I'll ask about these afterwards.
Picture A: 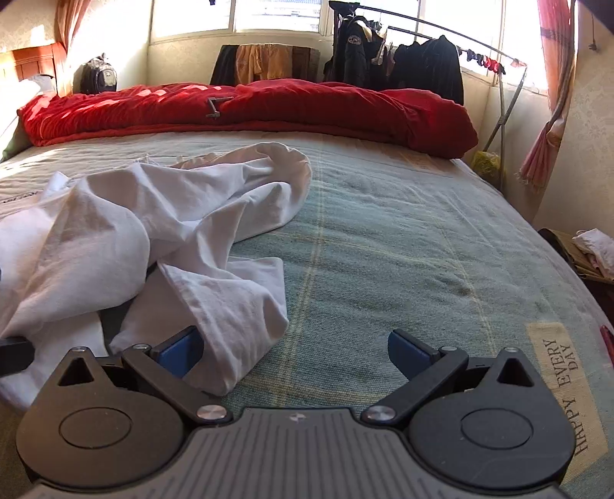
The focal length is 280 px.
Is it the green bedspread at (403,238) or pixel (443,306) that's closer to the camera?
pixel (443,306)

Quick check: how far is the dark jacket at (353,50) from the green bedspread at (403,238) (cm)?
139.0

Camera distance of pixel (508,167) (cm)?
166.2

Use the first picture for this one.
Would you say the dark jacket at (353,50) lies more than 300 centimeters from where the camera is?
no

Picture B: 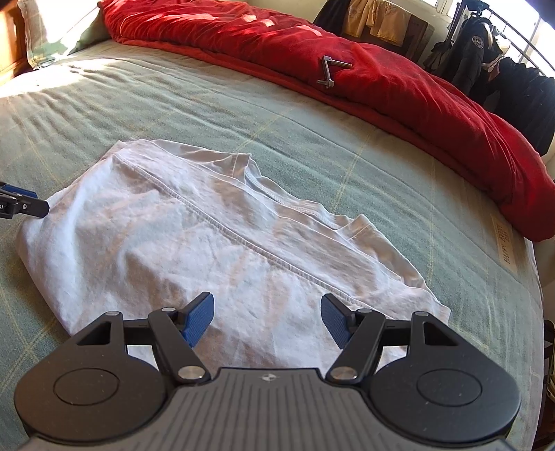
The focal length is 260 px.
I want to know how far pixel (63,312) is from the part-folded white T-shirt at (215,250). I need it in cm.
17.0

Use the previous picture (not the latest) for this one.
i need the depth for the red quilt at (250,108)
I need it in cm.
68.8

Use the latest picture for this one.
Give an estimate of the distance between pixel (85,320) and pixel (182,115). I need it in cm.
35.9

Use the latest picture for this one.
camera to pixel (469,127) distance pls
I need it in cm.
41.0

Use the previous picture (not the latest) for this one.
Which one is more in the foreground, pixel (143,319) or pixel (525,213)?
pixel (143,319)

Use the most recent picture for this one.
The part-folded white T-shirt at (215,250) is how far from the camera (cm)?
25.1

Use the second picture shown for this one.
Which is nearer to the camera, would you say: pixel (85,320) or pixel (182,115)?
pixel (85,320)

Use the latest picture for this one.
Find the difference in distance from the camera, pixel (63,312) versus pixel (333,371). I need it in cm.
12.6

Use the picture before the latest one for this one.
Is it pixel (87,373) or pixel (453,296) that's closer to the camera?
pixel (87,373)

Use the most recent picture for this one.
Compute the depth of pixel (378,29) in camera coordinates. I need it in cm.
101.7

